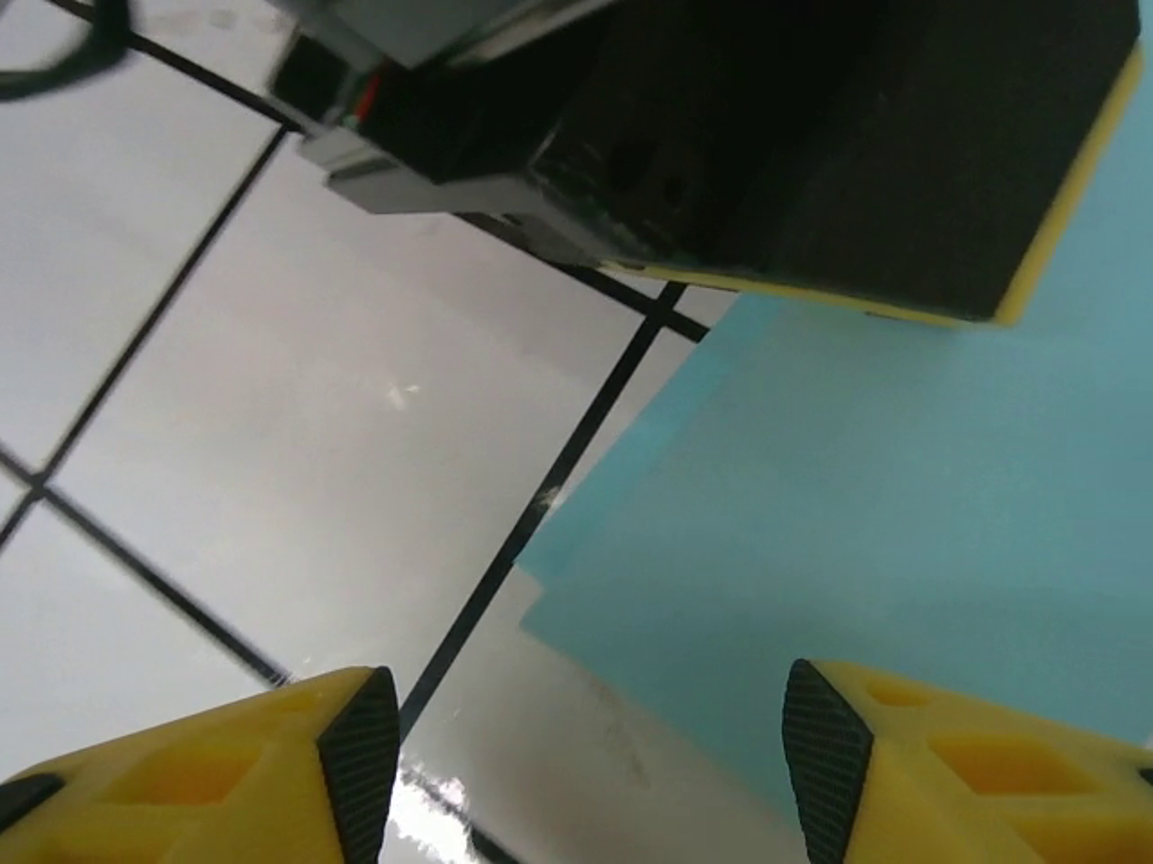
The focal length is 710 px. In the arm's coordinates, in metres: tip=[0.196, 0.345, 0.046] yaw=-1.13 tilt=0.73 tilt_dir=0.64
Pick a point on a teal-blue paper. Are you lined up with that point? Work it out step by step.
Teal-blue paper: at (910, 499)
Spot straight below the gripper: (627, 679)
Offset right in the image ≈ 0.052 m
Offset up in the image ≈ 0.031 m
Image right, in the arm's axes = (cos(yaw), sin(yaw)) = (cos(-1.13), sin(-1.13)) = (0.427, -0.904)
Image up, in the arm's axes = (-sin(yaw), cos(yaw)) = (0.904, 0.427)
Move = offset right × image right + offset up × image up = 0.052 × (0.427, -0.904) + 0.031 × (0.904, 0.427) = (0.050, -0.034) m
Goal = tip + move = (0.196, 0.345) + (0.050, -0.034) = (0.246, 0.311) m
Length of the move = √(0.050² + (-0.034)²) = 0.060 m
Lined up (within 0.02 m)? 0.060 ≥ 0.02, so no
